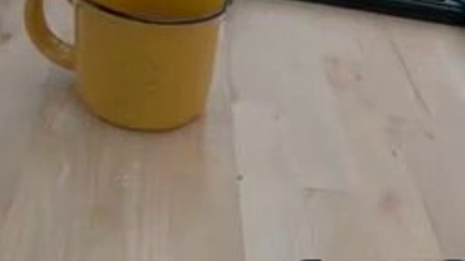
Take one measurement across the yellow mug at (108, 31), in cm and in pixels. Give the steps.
True size: about 14.3 cm
Edge pixels: (24, 11), (214, 58)
Size in pixels = sqrt((214 - 24)^2 + (58 - 11)^2) = 196 px
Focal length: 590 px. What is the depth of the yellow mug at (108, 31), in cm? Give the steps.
Distance from the camera = focal length * true size / size in pixels = 590 * 14.3 / 196 = 43.0 cm
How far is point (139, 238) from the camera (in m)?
0.360
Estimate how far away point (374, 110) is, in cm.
53.4
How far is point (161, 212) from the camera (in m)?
0.379
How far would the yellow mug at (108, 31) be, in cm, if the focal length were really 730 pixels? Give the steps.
Distance from the camera = focal length * true size / size in pixels = 730 * 14.3 / 196 = 53.3 cm
